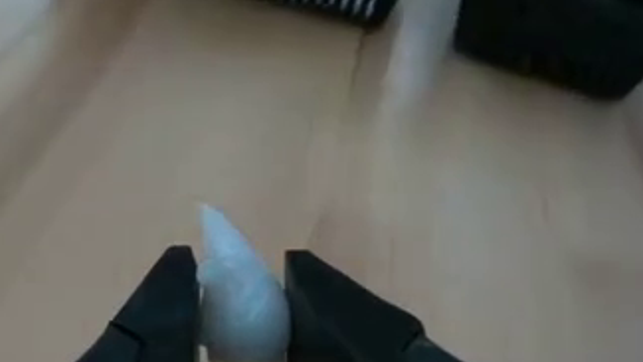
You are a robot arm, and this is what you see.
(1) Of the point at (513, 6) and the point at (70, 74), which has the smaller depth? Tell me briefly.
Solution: The point at (70, 74) sits closer.
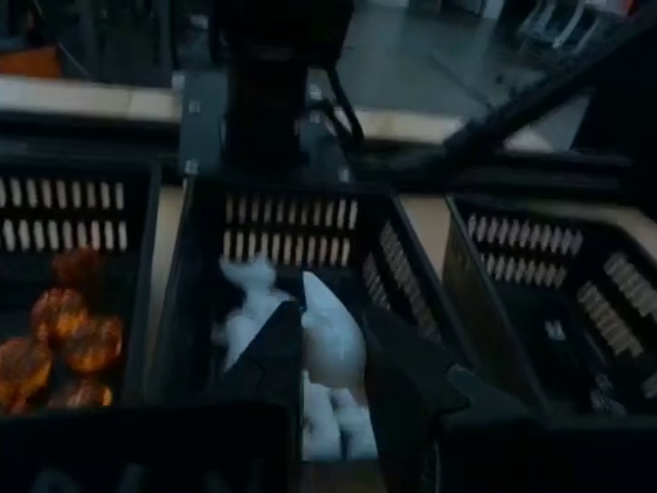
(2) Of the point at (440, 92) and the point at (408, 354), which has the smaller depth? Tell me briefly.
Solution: The point at (408, 354) sits closer.
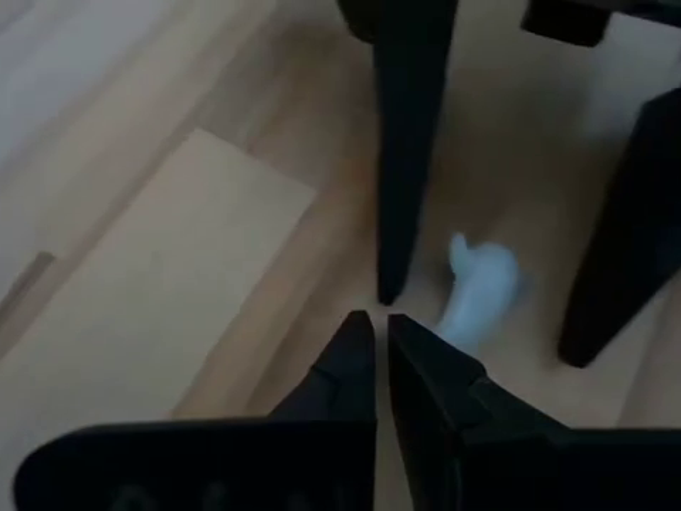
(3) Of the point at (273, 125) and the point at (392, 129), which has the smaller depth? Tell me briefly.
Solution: The point at (392, 129) sits closer.
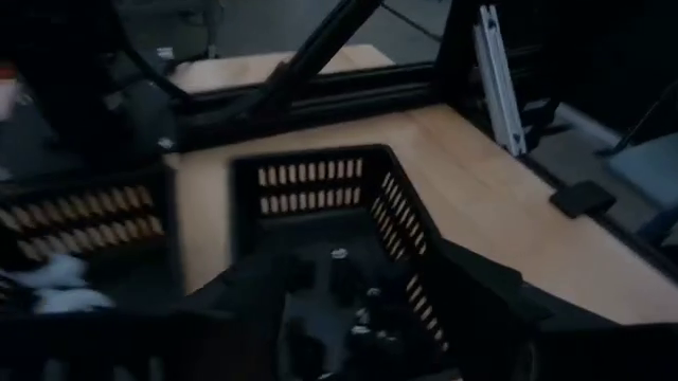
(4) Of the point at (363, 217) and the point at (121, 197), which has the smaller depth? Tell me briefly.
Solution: The point at (121, 197) sits closer.
